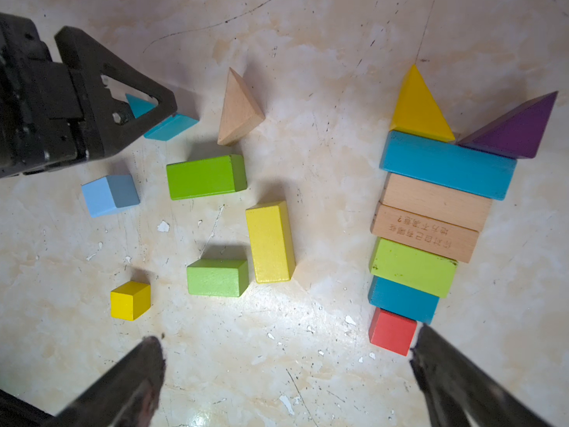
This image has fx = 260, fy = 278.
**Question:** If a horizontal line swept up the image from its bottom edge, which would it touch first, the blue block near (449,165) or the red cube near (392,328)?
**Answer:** the red cube

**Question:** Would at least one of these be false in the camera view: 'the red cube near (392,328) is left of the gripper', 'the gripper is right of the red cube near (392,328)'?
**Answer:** yes

